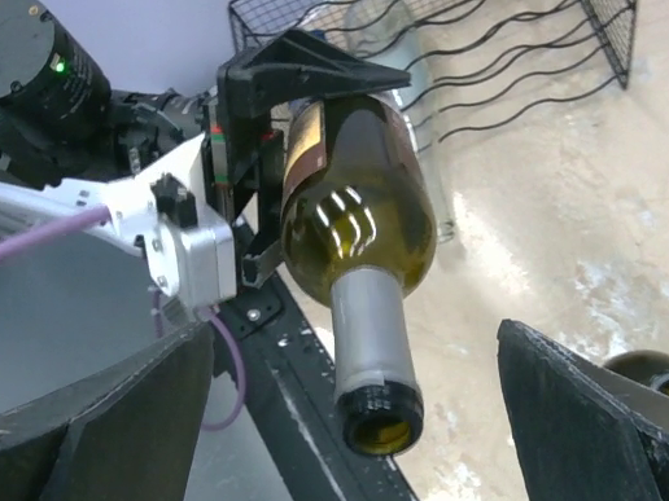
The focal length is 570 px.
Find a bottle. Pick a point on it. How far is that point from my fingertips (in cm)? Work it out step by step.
Where the fingertips would meet: pixel (349, 363), depth ~ 14.8 cm
Bottle: pixel (359, 236), depth ~ 23.9 cm
Ahead = object depth - fingertip depth = 23.9 - 14.8 = 9.1 cm
Right of the fingertips ~ 0.3 cm
Down from the fingertips ~ -3.8 cm
Straight-line distance = sqrt(ahead**2 + right**2 + down**2) = sqrt(9.1**2 + 0.3**2 + (-3.8)**2) = 9.9 cm
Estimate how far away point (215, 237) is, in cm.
25.2
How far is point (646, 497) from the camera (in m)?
0.075
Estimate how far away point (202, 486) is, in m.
0.621
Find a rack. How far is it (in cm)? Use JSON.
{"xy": [538, 0], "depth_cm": 66.4}
